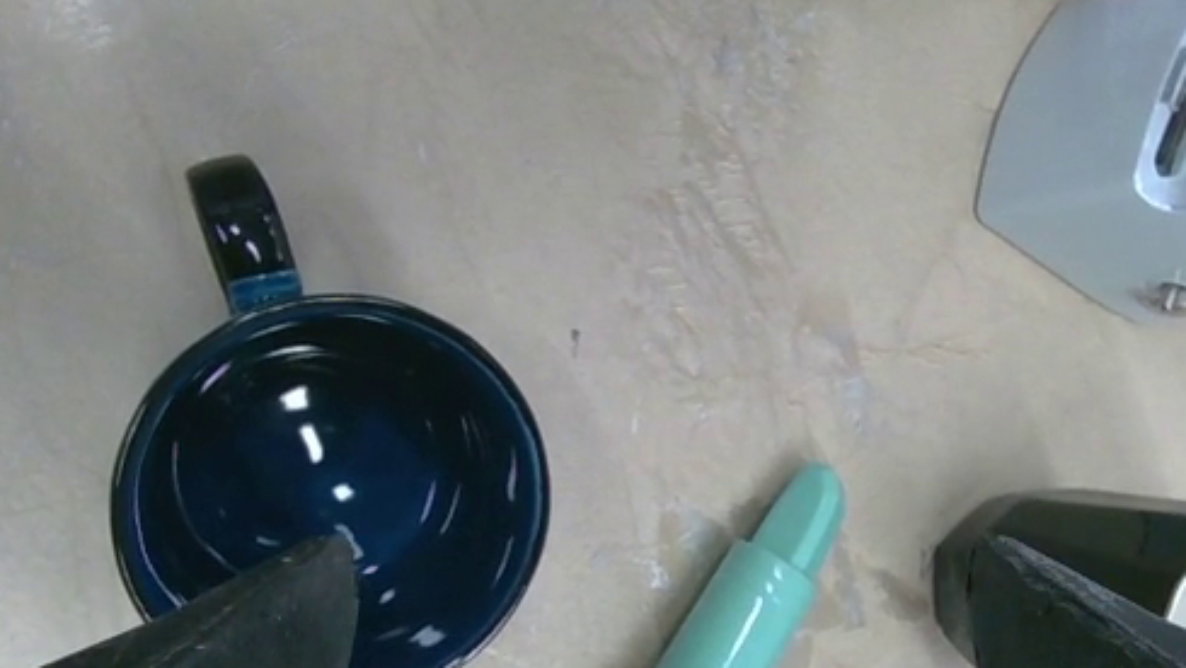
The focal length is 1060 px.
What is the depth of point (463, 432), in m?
0.259
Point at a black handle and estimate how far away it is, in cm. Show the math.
Location: (231, 194)
Endpoints: (219, 157), (268, 304)
Size in pixels = √((268 - 219)² + (304 - 157)²) = 155 px
Real size ≈ 3.2 cm
Distance = focal length × real size / size in pixels = 1060 × 3.2 / 155 = 21.9 cm
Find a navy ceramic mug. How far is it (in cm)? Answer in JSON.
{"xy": [337, 419], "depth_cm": 29.0}
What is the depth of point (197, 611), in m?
0.111
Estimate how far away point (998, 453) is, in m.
0.400
